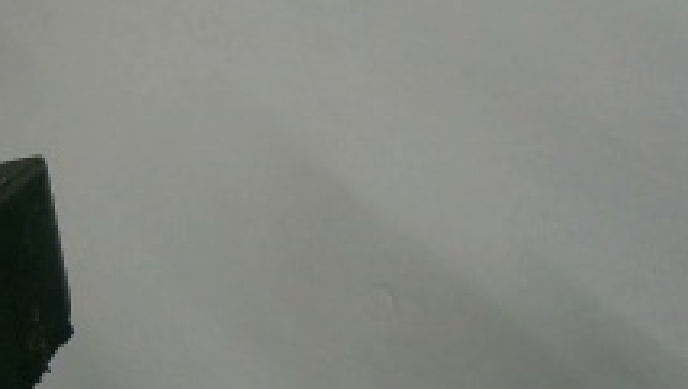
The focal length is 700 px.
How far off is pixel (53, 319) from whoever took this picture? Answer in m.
0.089
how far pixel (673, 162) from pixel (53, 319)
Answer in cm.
11.7
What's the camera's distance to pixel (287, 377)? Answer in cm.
13.6
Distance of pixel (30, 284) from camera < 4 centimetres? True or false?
false
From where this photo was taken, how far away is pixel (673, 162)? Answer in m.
0.139
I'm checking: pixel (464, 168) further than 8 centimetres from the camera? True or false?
true
